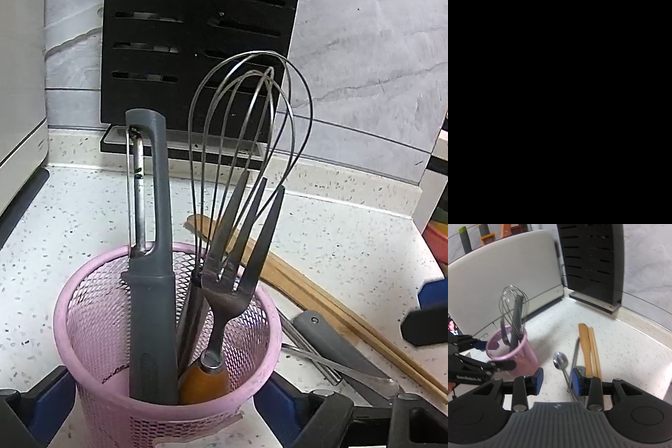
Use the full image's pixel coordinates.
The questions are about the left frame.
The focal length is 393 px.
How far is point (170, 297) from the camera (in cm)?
15.8
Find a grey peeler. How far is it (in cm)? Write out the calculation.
Pixel: (150, 258)
Edges: (130, 258), (172, 256)
Size in the image = √((172 - 130)² + (258 - 256)²) = 42 px
Actual size ≈ 1.7 cm
Distance = focal length · actual size / size in the image = 393 · 1.7 / 42 = 15.9 cm
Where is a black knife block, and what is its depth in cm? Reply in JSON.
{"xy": [198, 28], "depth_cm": 27.9}
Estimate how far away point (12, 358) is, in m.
0.240
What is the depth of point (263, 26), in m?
0.270
